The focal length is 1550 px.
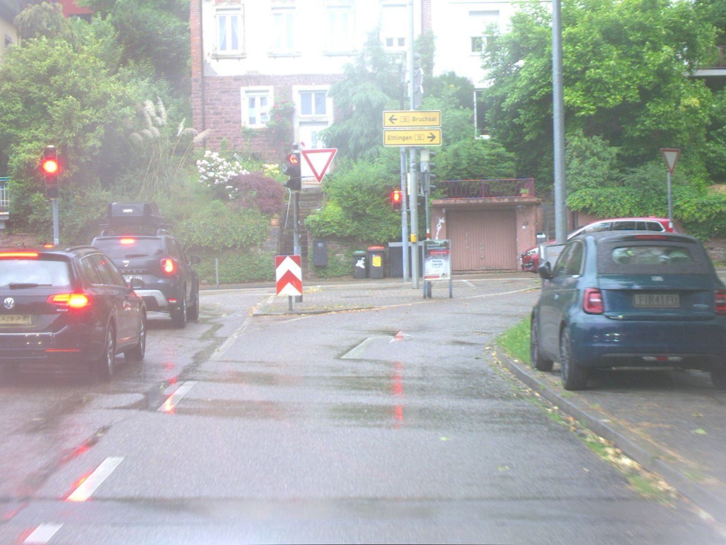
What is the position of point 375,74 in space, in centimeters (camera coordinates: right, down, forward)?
(45, -714, 5647)

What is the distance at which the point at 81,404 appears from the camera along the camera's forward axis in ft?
51.9

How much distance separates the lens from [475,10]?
59261 millimetres

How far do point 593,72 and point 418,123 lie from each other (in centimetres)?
1617

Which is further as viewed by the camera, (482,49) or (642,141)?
(482,49)

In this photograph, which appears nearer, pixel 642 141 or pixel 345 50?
pixel 642 141

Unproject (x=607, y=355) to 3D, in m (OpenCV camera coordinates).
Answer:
(2.27, 0.77, 14.39)

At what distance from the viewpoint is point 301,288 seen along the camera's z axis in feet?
97.2

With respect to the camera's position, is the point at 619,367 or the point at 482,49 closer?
the point at 619,367

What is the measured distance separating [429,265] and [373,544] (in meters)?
29.8

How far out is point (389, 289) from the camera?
36518 mm

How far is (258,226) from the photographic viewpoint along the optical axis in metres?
51.6

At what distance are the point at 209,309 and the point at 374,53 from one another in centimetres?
2874

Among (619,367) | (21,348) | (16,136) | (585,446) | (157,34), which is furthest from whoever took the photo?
(157,34)

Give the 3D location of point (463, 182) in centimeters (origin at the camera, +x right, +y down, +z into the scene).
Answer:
(348, -309, 5369)

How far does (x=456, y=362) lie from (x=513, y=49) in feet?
70.5

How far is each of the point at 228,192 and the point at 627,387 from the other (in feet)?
131

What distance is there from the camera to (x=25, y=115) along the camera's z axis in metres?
51.6

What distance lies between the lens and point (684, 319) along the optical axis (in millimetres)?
14365

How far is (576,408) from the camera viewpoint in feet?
45.9

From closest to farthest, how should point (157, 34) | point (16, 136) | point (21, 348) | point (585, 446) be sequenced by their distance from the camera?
point (585, 446), point (21, 348), point (16, 136), point (157, 34)

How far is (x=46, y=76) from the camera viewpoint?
52.3 meters

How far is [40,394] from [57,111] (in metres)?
37.8
